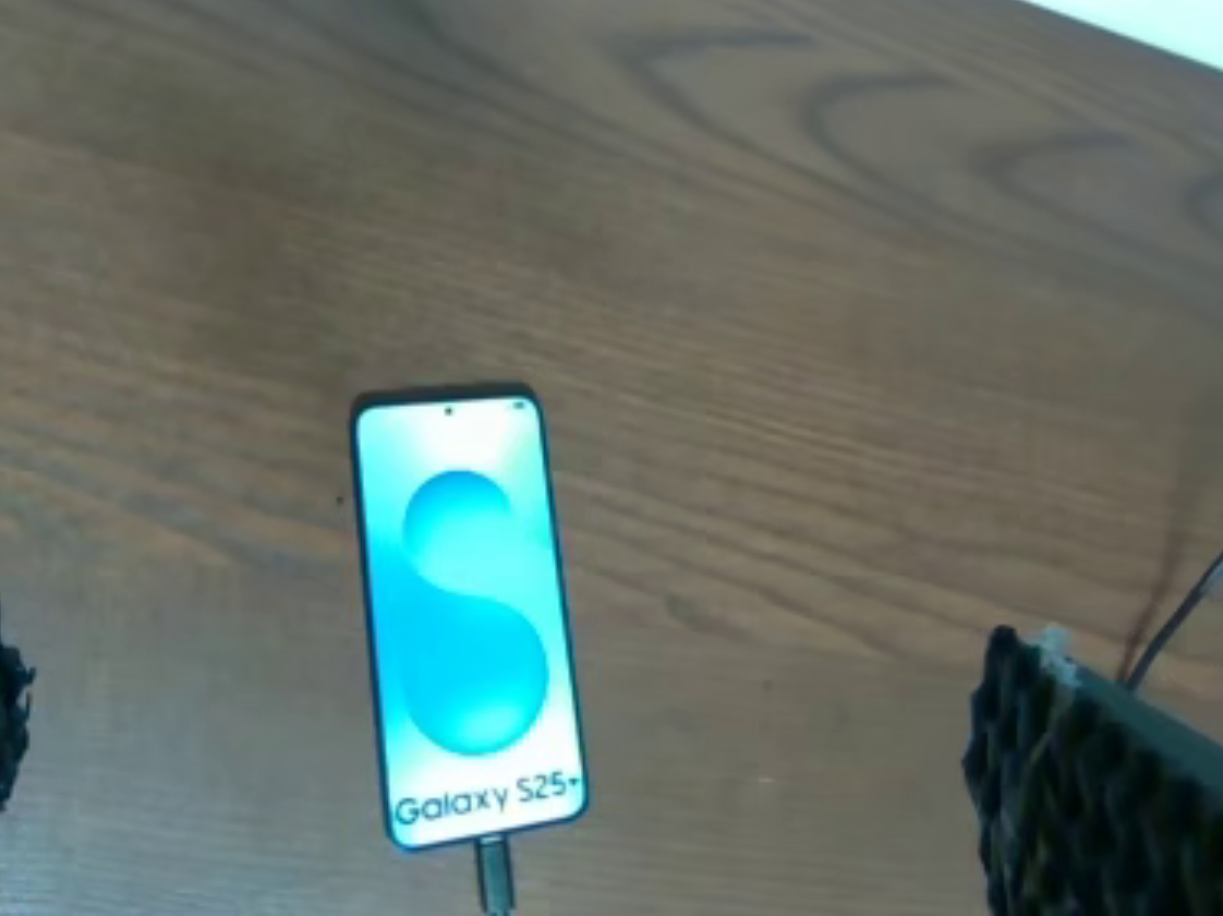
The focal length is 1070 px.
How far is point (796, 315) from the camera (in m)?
0.478
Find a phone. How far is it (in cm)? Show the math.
Pixel: (479, 721)
Edges: (450, 386), (488, 833)
Apparent size = sqrt((488 - 450)^2 + (833 - 386)^2) = 449 px
True size: about 16.2 cm
Distance = focal length * true size / apparent size = 1070 * 16.2 / 449 = 38.6 cm
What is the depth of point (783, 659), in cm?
43.4
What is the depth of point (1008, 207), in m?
0.532
